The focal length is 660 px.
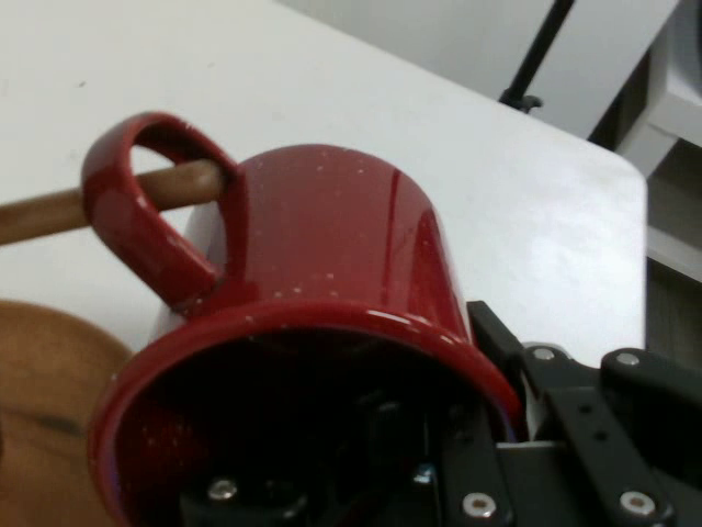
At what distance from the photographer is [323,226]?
145 mm

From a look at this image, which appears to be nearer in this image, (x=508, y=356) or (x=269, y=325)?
(x=269, y=325)

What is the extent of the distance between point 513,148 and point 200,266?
0.413 meters

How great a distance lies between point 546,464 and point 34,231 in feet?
0.377

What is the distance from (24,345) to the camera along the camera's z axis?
27.6 cm

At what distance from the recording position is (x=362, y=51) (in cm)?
53.5

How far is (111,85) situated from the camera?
1.378ft

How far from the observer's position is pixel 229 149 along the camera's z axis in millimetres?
413

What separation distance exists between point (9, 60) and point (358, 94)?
0.753ft

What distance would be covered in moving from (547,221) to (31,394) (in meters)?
0.335

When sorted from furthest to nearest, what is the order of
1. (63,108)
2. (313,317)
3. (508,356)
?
(63,108)
(508,356)
(313,317)

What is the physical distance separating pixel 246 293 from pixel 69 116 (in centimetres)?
31.6

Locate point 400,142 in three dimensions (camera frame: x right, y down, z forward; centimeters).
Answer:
(3.5, -8.5, 47.0)

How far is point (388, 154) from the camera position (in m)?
0.456

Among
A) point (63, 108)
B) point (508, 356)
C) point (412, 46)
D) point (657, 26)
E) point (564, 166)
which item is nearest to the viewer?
point (508, 356)

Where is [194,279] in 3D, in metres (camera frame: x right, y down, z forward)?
(-0.031, 0.003, 0.133)

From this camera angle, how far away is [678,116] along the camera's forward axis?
89.6 cm

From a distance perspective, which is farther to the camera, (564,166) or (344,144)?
(564,166)

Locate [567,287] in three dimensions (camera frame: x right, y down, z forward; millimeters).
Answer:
(135, 15, 418)

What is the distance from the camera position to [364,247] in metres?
0.141

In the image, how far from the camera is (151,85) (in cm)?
43.2

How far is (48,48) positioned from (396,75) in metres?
0.249
